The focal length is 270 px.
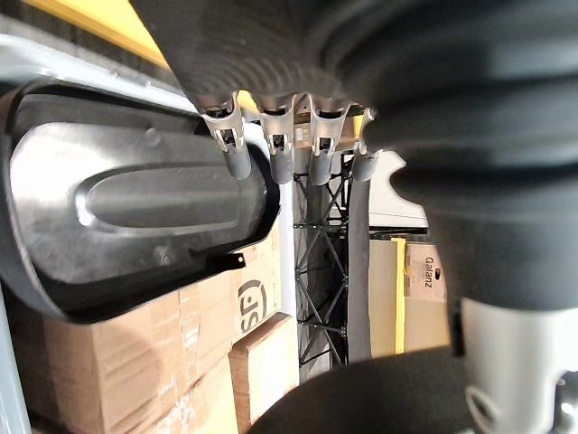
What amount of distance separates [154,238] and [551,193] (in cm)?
24.4

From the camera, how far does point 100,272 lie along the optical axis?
191 mm

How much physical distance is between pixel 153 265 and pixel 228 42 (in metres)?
0.20

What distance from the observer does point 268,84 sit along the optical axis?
8.4 cm

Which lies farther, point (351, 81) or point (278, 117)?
point (278, 117)

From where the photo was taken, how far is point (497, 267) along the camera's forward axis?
0.174 feet

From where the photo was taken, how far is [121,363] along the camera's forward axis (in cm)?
20.3

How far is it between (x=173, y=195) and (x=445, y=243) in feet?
0.77

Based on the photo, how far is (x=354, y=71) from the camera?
63 millimetres

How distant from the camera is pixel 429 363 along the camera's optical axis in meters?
0.09

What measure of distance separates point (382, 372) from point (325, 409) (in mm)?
23

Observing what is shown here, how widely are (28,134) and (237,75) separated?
154 millimetres

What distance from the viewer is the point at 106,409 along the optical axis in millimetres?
193

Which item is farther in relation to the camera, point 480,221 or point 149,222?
point 149,222

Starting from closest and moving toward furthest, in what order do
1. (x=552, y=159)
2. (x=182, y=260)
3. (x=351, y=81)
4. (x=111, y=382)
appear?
(x=552, y=159)
(x=351, y=81)
(x=111, y=382)
(x=182, y=260)

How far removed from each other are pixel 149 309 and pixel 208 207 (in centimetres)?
10.7

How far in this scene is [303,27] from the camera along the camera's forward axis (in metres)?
0.06

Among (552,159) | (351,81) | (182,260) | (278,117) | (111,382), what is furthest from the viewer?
(182,260)

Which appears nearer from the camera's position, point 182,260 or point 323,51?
point 323,51

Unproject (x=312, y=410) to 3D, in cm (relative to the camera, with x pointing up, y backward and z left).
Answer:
(-6.2, -9.1, -0.5)

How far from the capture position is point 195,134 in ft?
0.85

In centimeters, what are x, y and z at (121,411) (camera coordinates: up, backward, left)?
(-14.0, -20.3, 13.4)

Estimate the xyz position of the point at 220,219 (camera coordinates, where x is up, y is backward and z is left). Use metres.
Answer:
(0.006, -0.294, 0.085)
